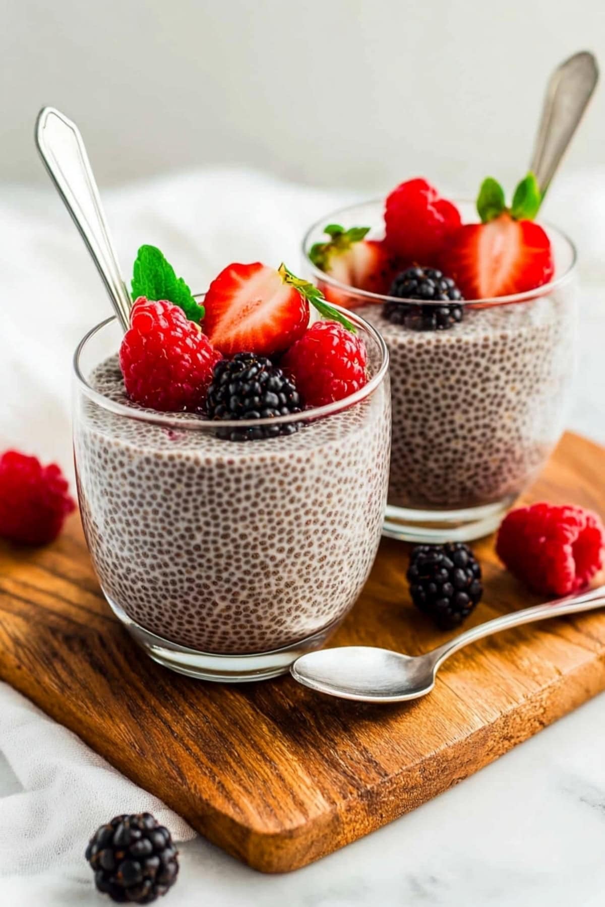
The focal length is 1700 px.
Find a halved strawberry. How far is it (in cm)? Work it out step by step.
Pixel: (261, 308)
Opposite edges: (205, 314), (339, 312)
Span in pixels = √((339 − 205)² + (314 − 312)²) = 134 px
Real span ≈ 3.2 cm
Distance = focal length × real span / span in pixels = 1700 × 3.2 / 134 = 40.6 cm
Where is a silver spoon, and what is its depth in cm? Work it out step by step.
Pixel: (81, 199)
Opposite edges: (45, 107), (128, 325)
Span in pixels = √((128 − 45)² + (325 − 107)²) = 233 px
Real span ≈ 5.8 cm
Distance = focal length × real span / span in pixels = 1700 × 5.8 / 233 = 42.3 cm
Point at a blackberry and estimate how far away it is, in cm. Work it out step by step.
Pixel: (251, 395)
Opposite edges: (212, 376), (298, 425)
Span in pixels = √((298 − 212)² + (425 − 376)²) = 99 px
Real span ≈ 2.2 cm
Distance = focal length × real span / span in pixels = 1700 × 2.2 / 99 = 37.8 cm
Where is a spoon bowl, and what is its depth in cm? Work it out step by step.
Pixel: (365, 673)
Opposite edges: (291, 669), (433, 678)
Span in pixels = √((433 − 291)² + (678 − 669)²) = 142 px
Real span ≈ 3.5 cm
Distance = focal length × real span / span in pixels = 1700 × 3.5 / 142 = 41.9 cm
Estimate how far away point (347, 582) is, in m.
0.418
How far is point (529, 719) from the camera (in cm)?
42.1
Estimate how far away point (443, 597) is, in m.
0.448
